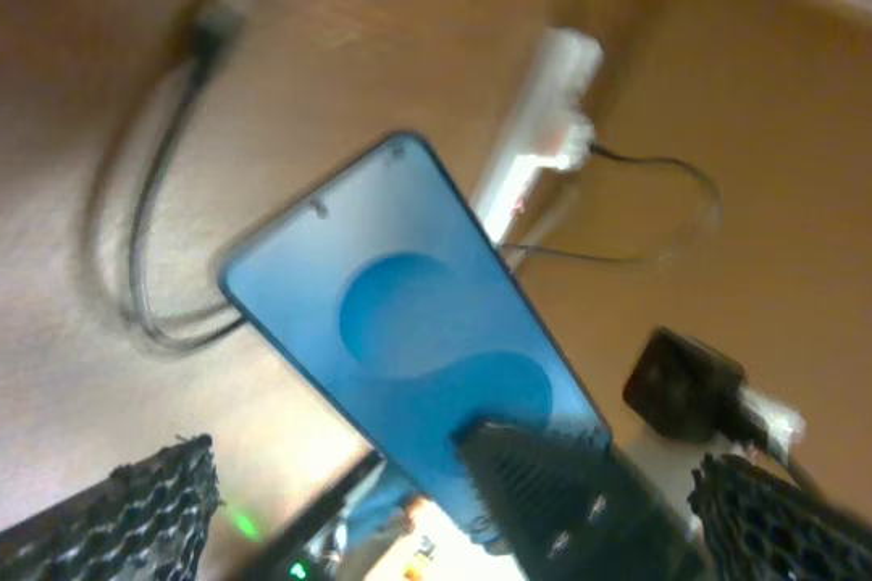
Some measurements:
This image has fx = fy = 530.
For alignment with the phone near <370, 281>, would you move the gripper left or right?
Left
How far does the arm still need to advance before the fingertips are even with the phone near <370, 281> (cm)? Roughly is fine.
8 centimetres
